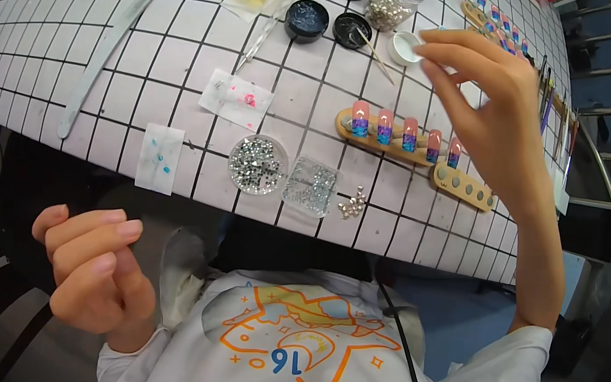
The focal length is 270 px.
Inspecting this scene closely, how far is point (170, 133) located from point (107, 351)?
294 millimetres

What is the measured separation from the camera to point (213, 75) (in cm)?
20.8

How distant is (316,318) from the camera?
1.071 feet

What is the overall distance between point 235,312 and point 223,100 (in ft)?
0.80

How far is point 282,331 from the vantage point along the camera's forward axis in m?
0.28

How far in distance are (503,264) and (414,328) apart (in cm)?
24.6

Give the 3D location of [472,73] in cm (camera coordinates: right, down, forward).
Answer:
(9.4, -6.5, 11.8)

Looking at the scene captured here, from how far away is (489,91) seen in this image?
0.11 metres

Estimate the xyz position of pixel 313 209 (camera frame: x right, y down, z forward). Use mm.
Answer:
(7, 17, 242)

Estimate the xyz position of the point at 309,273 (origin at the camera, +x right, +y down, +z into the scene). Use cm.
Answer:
(0.8, 15.0, 47.5)

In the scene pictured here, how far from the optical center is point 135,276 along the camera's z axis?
113mm

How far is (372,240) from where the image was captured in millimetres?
259

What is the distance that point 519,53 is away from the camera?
0.24 m

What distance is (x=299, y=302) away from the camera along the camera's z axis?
33.3cm

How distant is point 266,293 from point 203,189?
0.608 ft

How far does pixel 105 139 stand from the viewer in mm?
195
